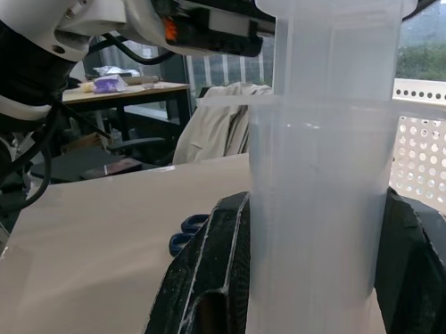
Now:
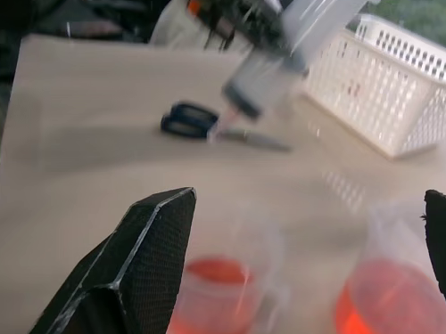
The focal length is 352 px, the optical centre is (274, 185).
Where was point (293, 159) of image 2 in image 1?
hidden
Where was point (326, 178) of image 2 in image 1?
hidden
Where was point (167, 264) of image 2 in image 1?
on the gripper
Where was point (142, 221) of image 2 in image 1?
on the gripper
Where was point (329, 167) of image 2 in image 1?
hidden
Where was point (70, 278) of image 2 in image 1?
on the gripper
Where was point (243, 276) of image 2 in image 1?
out of view
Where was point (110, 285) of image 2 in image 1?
on the gripper
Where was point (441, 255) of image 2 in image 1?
on the gripper
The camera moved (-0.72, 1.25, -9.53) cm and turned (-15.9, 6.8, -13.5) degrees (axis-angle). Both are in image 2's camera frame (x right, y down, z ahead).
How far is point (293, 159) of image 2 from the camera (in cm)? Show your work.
Same point in image 1: hidden, so can't triangulate
Depth by eye: about 45.1 cm
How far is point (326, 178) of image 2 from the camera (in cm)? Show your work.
Same point in image 1: hidden, so can't triangulate
Depth by eye: about 43.6 cm
